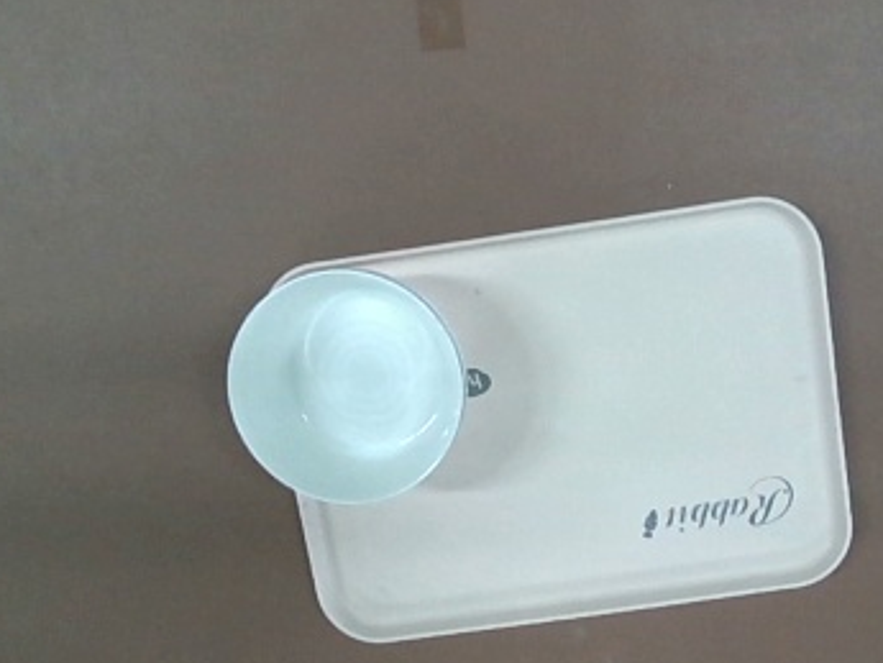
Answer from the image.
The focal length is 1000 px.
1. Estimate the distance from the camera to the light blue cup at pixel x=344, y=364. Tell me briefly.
The depth is 534 millimetres.
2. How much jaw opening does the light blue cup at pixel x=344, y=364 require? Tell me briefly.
117 millimetres wide.
